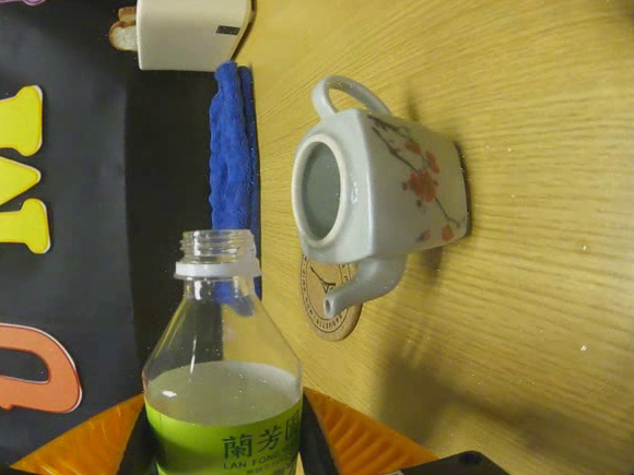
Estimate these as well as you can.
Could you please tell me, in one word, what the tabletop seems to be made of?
Wood
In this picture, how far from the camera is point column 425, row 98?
around 0.145 m
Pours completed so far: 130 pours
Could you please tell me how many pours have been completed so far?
So far, 130 pours have been completed.
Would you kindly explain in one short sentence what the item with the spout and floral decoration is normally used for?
It is normally used for brewing and pouring tea.
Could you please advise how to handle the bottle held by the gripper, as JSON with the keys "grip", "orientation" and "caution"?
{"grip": "firm but gentle, so the bottle is not squeezed", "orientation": "keep upright until ready to pour", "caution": "it has no cap on, so tilt slowly to avoid spills"}
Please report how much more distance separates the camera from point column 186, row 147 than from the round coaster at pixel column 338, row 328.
around 0.316 m
